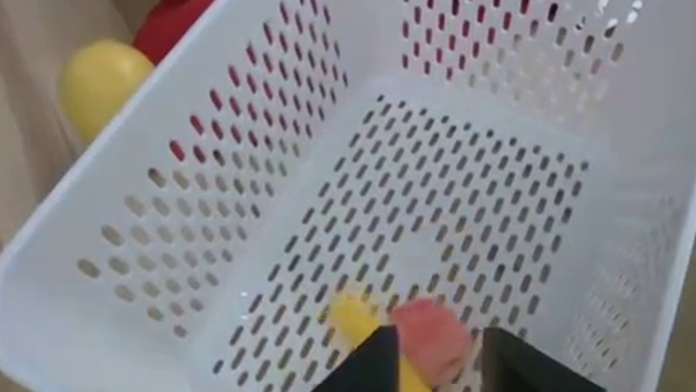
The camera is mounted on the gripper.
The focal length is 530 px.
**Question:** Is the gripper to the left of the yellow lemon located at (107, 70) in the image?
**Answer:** No

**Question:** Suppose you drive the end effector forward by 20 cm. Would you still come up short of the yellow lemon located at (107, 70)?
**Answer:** No

